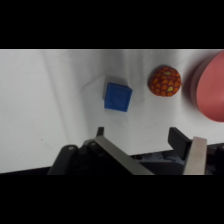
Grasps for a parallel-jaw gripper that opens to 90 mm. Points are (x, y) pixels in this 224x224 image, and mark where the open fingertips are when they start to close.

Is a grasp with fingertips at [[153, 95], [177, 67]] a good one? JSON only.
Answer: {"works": true}

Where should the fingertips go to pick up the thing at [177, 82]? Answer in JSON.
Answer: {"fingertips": [[151, 95], [178, 68]]}

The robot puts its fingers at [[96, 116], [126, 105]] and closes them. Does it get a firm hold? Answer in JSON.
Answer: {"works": false, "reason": "finger_hits_object"}

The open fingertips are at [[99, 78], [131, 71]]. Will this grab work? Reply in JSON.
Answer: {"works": false, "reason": "misses"}

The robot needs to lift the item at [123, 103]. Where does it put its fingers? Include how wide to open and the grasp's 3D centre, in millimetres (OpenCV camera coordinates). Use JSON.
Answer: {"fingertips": [[101, 93], [132, 99]], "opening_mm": 80, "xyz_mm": [12, -43, 309]}

